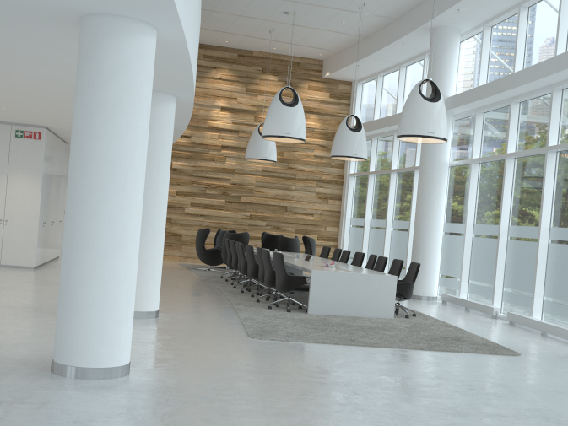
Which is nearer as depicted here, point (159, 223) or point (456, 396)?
point (456, 396)

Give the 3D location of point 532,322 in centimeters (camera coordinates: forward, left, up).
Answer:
(1244, -419, -185)

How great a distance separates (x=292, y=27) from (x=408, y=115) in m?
8.55

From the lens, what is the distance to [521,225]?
45.9 feet

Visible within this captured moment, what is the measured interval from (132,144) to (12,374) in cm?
220

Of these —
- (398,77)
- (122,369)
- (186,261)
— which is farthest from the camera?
(186,261)

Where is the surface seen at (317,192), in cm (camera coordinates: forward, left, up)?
(2383, -108, 64)

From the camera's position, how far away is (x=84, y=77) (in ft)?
21.3

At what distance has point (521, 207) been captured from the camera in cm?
1407

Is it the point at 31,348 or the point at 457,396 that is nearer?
the point at 457,396

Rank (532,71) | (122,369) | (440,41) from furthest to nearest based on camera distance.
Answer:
1. (440,41)
2. (532,71)
3. (122,369)

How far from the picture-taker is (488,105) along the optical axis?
51.0ft

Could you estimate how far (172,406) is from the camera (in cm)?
573

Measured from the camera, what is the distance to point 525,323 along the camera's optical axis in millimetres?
12678

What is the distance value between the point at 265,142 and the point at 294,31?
3.18 m

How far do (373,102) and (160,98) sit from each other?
13414 mm

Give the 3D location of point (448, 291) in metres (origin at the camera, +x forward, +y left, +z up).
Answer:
(16.99, -3.78, -1.80)

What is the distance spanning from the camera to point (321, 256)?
1873 cm

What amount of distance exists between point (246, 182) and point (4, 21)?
16402 mm

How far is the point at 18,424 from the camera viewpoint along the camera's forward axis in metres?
4.96

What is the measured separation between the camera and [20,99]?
1247cm

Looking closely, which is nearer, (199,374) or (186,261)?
(199,374)

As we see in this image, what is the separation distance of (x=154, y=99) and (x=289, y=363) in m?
4.34
